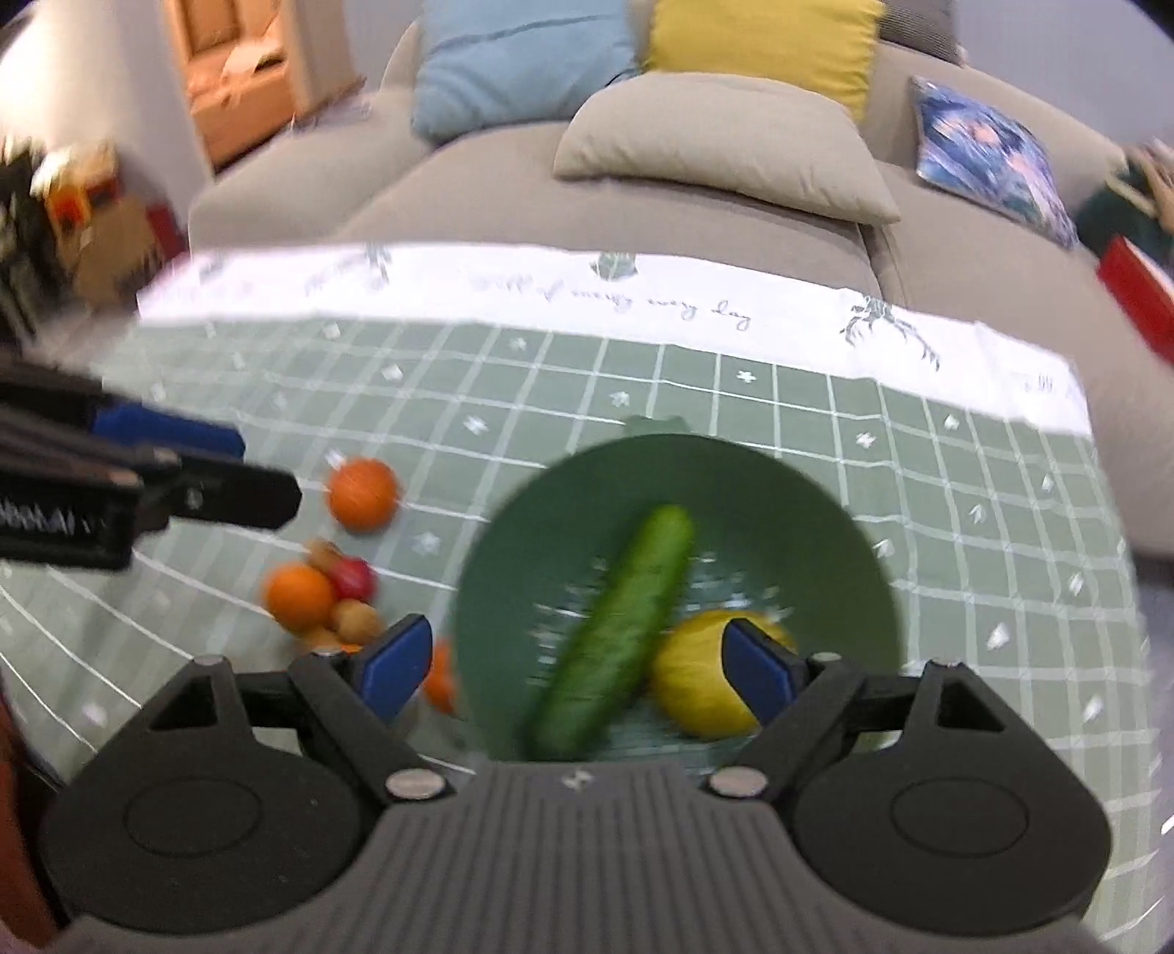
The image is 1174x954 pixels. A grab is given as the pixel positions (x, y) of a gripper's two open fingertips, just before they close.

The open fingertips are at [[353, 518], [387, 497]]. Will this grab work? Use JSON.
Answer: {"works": false, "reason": "too_narrow"}

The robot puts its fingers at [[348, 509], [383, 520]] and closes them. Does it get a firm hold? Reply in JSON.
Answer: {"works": false, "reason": "too_narrow"}

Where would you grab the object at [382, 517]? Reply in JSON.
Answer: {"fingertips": [[327, 534], [415, 482]]}

